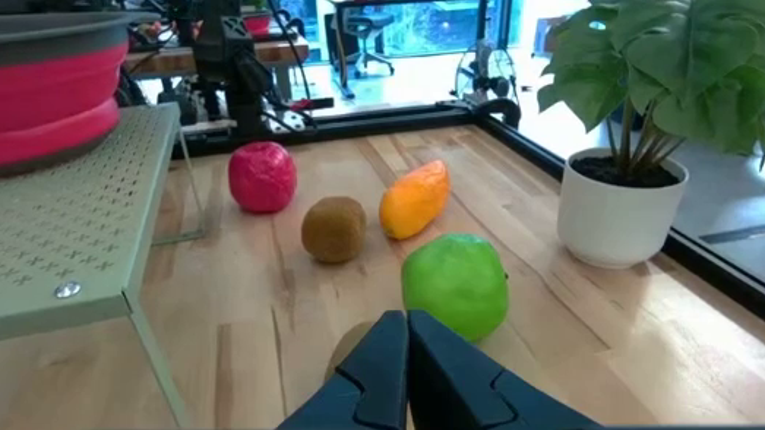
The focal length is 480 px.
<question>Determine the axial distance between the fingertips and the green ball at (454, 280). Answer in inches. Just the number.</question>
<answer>7</answer>
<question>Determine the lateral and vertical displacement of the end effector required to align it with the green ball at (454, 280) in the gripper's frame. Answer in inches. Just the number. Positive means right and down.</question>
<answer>[2, 3]</answer>
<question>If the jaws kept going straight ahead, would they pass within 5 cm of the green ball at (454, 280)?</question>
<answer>No</answer>
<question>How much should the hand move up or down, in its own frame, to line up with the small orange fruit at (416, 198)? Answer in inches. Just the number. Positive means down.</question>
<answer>2</answer>
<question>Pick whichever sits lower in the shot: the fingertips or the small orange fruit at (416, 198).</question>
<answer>The fingertips</answer>
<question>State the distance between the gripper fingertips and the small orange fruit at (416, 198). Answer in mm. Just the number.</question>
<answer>366</answer>
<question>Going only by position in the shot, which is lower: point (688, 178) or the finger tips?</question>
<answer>The finger tips</answer>
